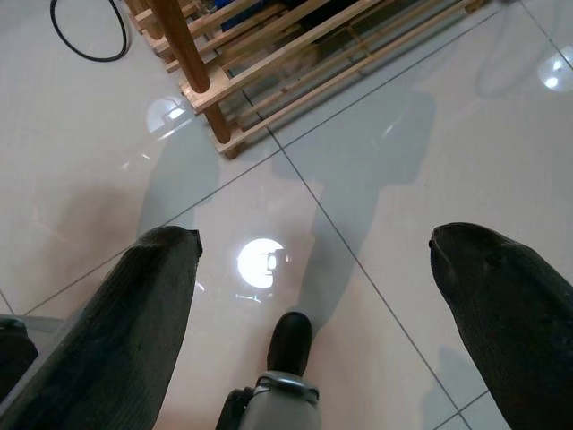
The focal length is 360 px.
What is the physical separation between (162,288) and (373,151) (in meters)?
0.648

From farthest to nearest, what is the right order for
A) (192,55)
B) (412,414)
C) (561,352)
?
(412,414) → (192,55) → (561,352)

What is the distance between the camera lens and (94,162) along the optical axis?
68.3 cm

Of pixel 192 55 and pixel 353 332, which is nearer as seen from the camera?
pixel 192 55

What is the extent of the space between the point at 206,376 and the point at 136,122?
0.495 metres

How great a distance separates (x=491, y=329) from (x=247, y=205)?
61.0cm

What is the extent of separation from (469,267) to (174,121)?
0.682 m

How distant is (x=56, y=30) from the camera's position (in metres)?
0.694

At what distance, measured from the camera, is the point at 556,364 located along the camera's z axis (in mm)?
60

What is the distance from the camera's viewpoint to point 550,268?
0.070 meters

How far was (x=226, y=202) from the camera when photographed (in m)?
0.675

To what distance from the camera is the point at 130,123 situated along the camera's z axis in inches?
27.01

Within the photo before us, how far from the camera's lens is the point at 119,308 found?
2.44 inches

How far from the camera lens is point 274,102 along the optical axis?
2.146ft

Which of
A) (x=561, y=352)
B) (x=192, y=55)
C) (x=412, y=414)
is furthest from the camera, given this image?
(x=412, y=414)

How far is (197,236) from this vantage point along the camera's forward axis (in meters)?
0.103

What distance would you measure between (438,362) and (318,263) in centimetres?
27.7

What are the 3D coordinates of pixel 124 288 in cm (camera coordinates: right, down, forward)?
(-3.0, 1.4, 6.6)

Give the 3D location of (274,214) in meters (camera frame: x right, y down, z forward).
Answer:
(-0.020, 0.007, 0.672)

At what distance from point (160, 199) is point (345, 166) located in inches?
13.96

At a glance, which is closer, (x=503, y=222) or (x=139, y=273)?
(x=139, y=273)

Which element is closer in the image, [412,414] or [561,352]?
[561,352]

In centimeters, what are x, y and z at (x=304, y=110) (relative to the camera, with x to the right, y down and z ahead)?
(3.8, -19.3, 68.7)
